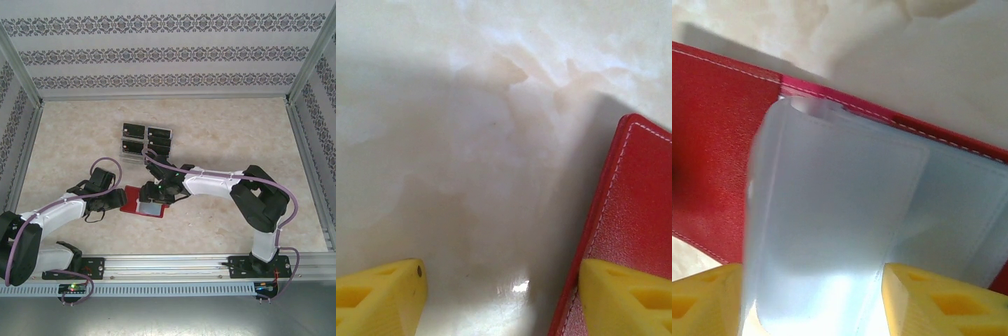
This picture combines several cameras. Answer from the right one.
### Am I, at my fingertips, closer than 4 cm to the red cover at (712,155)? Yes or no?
no

